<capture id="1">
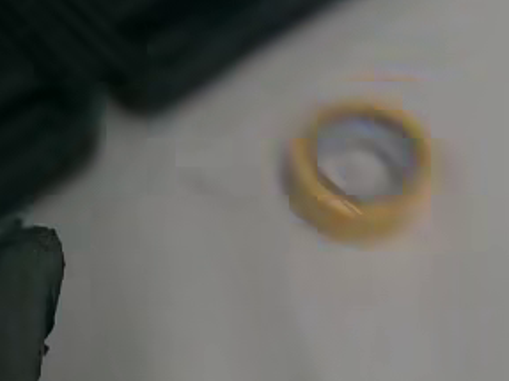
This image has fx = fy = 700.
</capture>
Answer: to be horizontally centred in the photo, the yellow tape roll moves left.
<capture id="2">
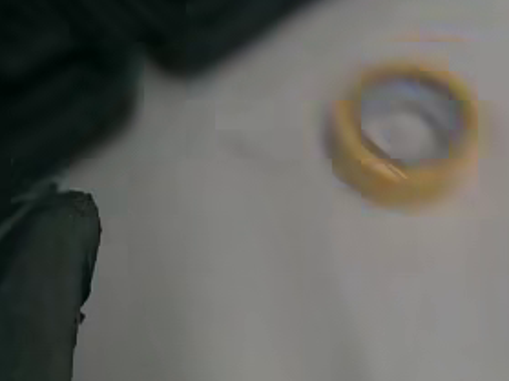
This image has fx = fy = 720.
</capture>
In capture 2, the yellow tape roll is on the right.
